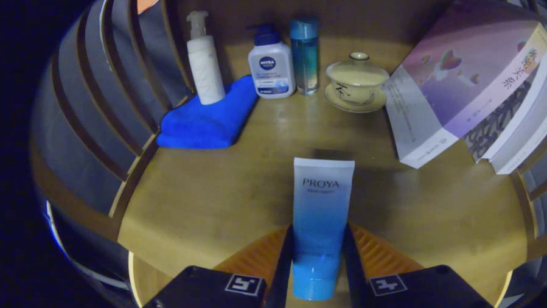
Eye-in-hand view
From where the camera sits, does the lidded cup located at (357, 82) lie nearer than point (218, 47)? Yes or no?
Yes
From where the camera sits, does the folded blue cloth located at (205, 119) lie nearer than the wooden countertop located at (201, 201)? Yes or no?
No
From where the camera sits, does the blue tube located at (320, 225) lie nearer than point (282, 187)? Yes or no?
Yes
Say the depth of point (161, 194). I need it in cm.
20.7 cm
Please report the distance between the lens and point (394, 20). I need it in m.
0.158 m
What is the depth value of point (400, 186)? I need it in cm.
15.9 cm
